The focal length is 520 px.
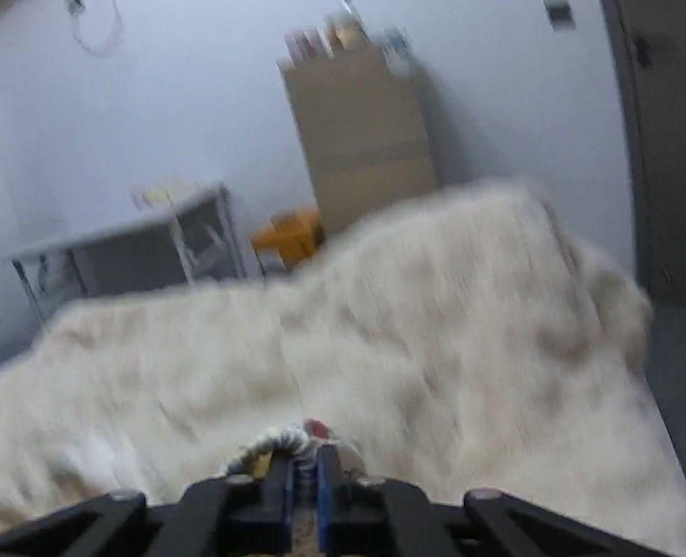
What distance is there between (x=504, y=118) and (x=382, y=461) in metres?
1.52

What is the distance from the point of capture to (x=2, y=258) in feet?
6.67

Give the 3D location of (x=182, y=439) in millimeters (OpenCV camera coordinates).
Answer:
(-234, 235, 712)

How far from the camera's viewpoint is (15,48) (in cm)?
204.8

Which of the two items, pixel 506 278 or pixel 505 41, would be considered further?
pixel 505 41

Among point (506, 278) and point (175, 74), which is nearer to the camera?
point (506, 278)

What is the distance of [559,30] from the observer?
1.51 m

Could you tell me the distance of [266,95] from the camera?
1.88 m

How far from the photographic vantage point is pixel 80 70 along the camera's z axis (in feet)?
6.64

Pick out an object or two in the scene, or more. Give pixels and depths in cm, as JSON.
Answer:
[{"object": "shaggy cream blanket", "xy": [355, 353], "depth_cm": 60.1}]

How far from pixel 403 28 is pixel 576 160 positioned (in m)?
0.75

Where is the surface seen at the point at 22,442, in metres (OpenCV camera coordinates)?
(-0.583, 0.289, 0.782)

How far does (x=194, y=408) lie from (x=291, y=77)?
107.0 centimetres

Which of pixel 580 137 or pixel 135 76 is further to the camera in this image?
pixel 135 76

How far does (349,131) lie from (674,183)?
1.16m

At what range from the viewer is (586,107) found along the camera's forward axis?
5.225 ft

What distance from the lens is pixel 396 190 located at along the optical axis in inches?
60.18

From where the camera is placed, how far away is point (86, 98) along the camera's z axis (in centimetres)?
206.7
